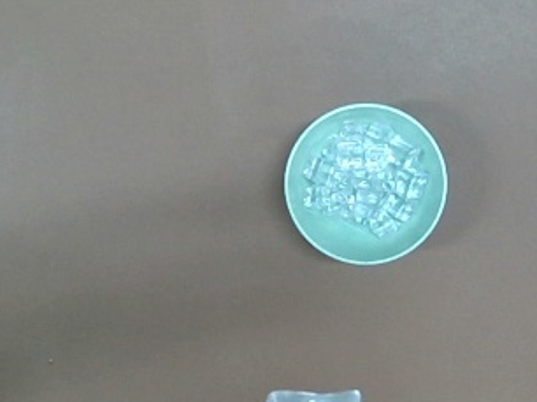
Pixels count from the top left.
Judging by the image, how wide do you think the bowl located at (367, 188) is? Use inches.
5.4 inches
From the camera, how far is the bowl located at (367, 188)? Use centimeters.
58.8 centimeters
